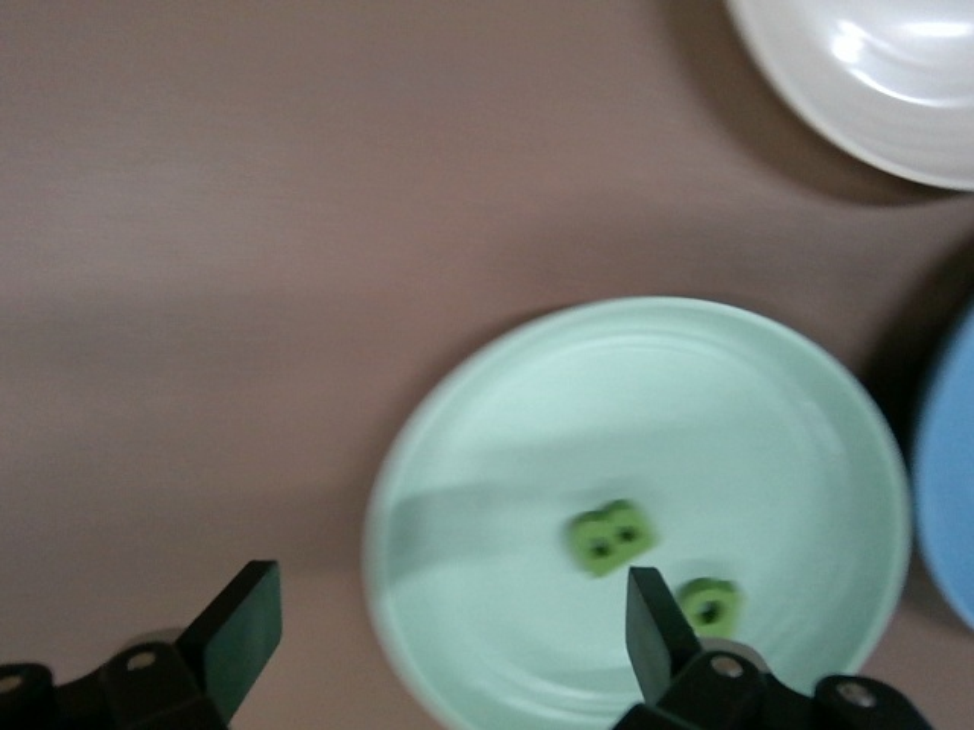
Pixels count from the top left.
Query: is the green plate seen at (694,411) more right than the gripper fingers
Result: Yes
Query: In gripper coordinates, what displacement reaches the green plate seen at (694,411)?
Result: Right by 3.4 inches, up by 1.7 inches, forward by 2.3 inches
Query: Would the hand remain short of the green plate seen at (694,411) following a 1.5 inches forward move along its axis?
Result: Yes
